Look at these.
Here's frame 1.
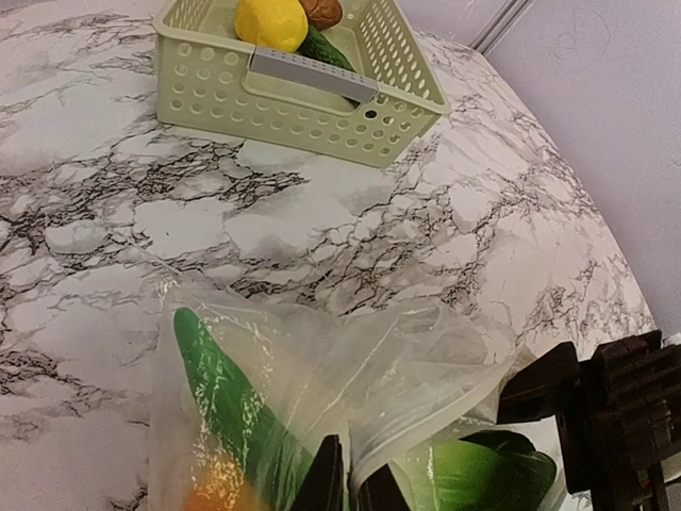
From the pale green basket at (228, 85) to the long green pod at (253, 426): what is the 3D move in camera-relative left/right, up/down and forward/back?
3.5 cm to the right, 18.4 cm down, 5.8 cm back.

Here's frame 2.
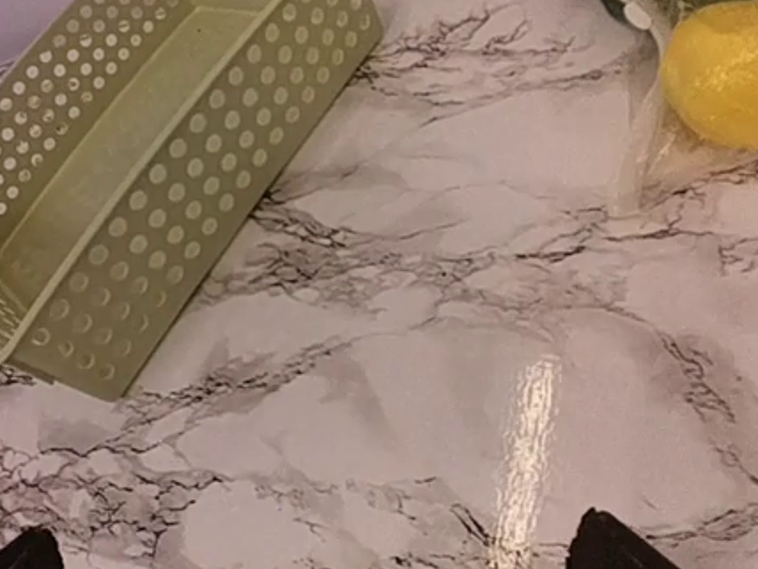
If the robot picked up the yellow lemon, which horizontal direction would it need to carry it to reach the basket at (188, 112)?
Left.

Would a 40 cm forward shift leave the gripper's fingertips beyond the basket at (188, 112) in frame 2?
Yes.

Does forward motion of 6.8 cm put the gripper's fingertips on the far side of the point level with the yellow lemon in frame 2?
No.

